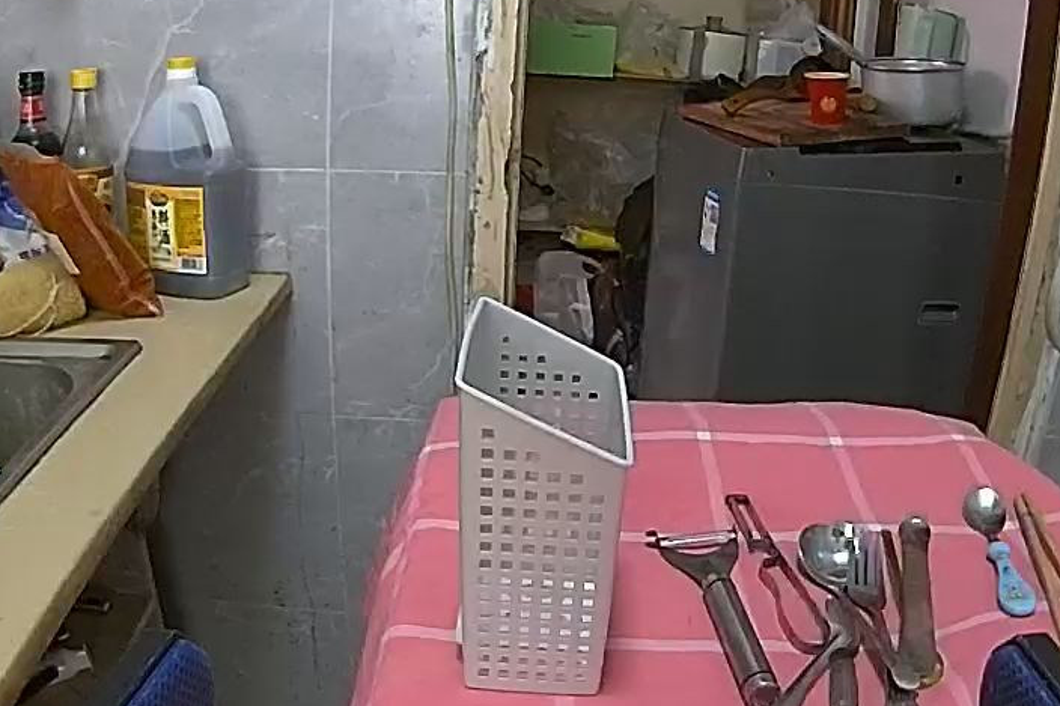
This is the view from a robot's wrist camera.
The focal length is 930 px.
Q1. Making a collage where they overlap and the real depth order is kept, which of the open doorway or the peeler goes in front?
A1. the peeler

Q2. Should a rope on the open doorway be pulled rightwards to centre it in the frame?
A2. no

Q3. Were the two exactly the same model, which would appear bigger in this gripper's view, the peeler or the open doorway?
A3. the peeler

